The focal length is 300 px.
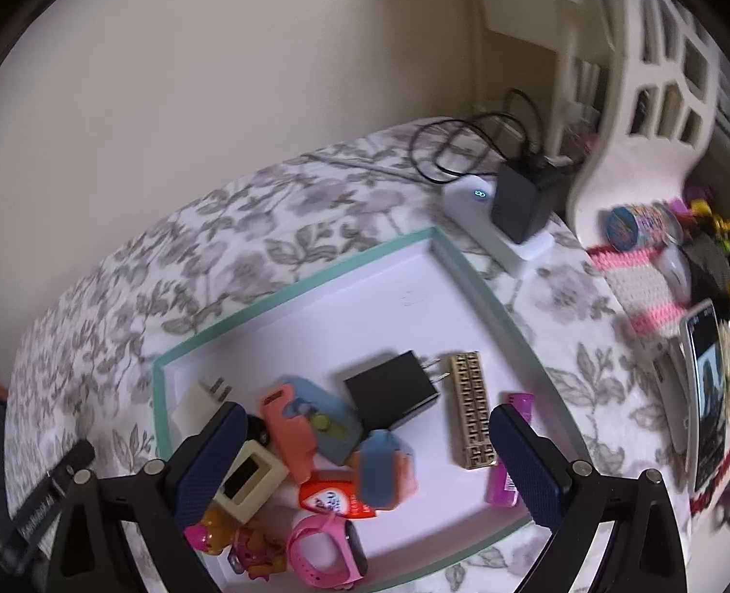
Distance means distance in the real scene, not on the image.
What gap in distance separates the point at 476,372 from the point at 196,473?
18.0cm

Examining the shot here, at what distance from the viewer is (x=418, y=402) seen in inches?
6.92

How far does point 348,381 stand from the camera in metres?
0.188

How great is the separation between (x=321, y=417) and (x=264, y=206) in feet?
0.934

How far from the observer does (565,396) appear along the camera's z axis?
18.2 cm

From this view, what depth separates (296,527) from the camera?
0.142m

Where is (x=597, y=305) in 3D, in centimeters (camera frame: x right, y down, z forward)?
(21.6, 0.4, 21.5)

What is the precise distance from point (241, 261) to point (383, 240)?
160 millimetres

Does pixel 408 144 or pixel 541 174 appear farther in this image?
pixel 408 144

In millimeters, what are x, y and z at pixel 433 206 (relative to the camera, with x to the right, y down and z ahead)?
(73, -97, 305)

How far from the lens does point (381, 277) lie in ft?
0.873

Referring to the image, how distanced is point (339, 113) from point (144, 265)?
1.278ft

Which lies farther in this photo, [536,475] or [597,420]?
[597,420]

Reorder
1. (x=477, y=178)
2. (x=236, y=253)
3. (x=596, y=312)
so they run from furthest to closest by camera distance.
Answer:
(x=236, y=253)
(x=477, y=178)
(x=596, y=312)

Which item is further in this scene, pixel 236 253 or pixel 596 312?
pixel 236 253

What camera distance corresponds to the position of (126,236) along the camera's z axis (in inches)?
16.90

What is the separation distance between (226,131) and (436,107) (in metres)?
0.361

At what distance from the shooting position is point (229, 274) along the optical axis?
307mm

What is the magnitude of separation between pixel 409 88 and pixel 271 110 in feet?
0.749

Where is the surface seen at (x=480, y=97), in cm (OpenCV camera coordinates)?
(20.9, -36.9, 42.7)

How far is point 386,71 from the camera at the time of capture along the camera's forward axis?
38.0cm

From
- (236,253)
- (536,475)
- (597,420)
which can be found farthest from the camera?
(236,253)

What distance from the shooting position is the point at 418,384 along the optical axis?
183mm
